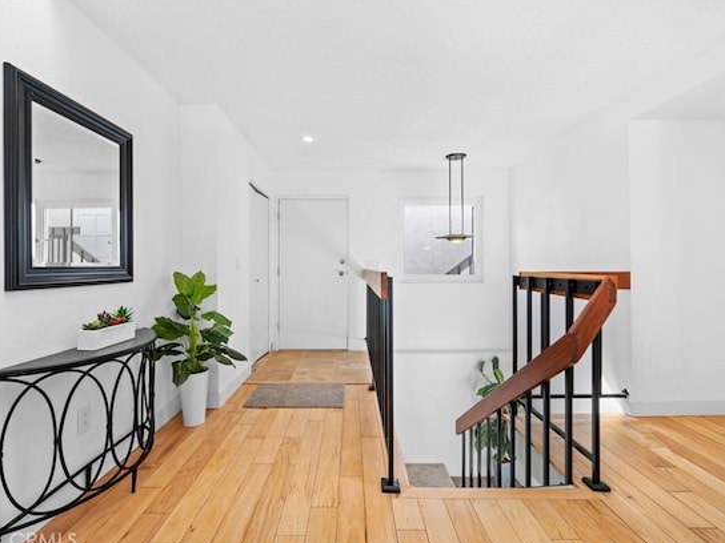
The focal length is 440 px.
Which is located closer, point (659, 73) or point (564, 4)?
point (564, 4)

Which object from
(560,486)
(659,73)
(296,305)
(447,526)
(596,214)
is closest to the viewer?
(447,526)

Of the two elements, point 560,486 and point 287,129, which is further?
point 287,129

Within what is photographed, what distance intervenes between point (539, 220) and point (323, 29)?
3346mm

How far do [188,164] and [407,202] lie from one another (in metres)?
3.02

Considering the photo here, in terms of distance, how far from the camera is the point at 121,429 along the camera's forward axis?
241 centimetres

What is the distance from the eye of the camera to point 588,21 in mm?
2127

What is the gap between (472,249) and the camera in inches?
223

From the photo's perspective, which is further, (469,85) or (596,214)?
(596,214)

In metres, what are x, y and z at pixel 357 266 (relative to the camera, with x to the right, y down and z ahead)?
(-0.06, -0.06, 5.49)

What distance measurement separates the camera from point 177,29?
7.12 ft

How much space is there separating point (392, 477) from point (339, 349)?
343cm

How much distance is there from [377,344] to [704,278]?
2.44 m

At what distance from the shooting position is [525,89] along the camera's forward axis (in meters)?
2.96

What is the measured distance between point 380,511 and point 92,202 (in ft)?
6.47

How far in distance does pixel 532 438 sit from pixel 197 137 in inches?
124

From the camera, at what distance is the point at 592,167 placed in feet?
12.0

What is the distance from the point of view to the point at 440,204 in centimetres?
559

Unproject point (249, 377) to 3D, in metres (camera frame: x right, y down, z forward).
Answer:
(-1.07, 1.01, 4.12)

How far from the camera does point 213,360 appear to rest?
3.23m

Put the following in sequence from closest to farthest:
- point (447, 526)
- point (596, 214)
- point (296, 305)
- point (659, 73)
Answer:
point (447, 526)
point (659, 73)
point (596, 214)
point (296, 305)

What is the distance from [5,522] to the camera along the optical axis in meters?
1.60

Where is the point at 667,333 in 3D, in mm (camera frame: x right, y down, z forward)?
(2205, 449, 3213)
